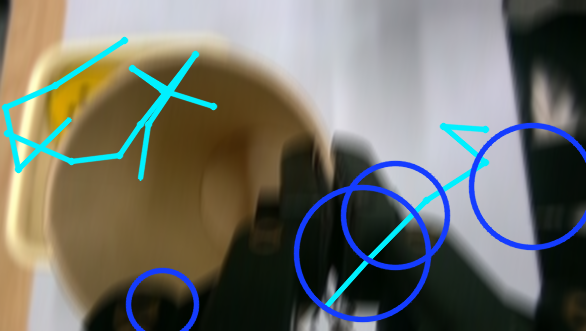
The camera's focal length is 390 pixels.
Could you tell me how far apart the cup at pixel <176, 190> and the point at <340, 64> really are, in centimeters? 27.8 cm
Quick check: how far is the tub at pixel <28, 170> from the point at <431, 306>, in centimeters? 29.8 cm
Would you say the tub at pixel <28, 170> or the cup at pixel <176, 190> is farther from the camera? the tub
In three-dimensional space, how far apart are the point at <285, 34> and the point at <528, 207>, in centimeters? 29.8 cm
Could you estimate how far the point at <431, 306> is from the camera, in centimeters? 5.8 cm
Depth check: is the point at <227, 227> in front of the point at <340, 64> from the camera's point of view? yes
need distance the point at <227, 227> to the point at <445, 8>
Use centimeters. 34.8 cm
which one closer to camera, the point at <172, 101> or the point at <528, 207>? the point at <172, 101>
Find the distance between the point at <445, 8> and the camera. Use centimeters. 40.5 cm
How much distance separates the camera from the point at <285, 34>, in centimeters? 42.2 cm
